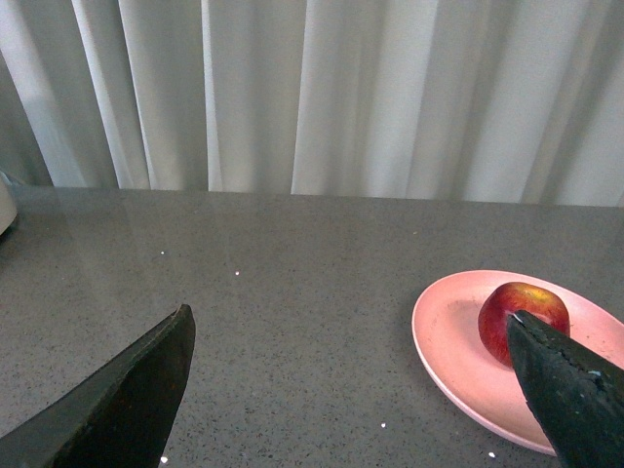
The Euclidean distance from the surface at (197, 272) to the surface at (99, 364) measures 165 mm.
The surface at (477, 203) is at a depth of 698 mm.
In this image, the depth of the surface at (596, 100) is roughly 615 mm.
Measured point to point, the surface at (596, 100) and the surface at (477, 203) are 236 mm apart.
